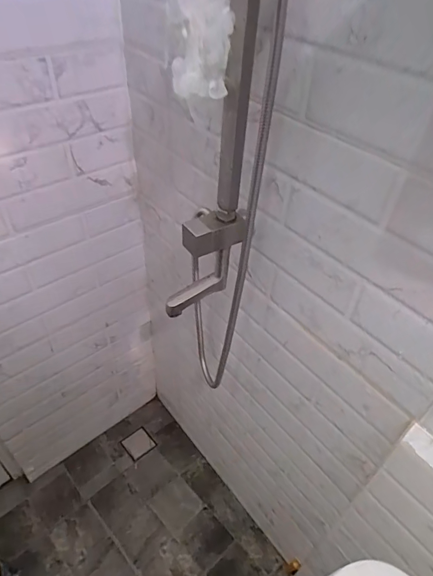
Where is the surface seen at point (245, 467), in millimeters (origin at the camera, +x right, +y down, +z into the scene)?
(82, 513, 1119)

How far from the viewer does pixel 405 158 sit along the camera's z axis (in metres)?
0.419

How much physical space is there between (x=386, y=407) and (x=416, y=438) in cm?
6.7

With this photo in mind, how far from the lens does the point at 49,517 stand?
45.89 inches

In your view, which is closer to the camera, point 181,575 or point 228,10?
point 228,10

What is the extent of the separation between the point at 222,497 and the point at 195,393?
35.1 centimetres

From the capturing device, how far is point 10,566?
1088 millimetres

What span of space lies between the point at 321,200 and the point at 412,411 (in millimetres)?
306

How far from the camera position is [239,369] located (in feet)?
2.867

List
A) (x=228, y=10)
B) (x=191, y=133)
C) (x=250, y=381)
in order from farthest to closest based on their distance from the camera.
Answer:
1. (x=250, y=381)
2. (x=191, y=133)
3. (x=228, y=10)

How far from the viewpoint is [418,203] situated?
42.1cm

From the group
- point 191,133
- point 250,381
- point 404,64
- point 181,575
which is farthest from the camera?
point 181,575

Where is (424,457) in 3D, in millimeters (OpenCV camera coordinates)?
(264, 216, 501)

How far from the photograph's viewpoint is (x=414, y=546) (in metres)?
0.561

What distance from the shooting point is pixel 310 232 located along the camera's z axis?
564 mm

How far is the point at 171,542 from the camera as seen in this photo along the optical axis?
113.6cm

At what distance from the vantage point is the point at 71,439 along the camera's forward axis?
1.257 meters

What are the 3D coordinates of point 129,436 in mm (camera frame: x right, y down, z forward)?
(-304, 521, 1372)

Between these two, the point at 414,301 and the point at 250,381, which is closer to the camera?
the point at 414,301

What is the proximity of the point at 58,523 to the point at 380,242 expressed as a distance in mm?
1208

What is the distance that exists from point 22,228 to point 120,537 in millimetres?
924

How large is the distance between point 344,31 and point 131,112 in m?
0.468

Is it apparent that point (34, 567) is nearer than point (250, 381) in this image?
No
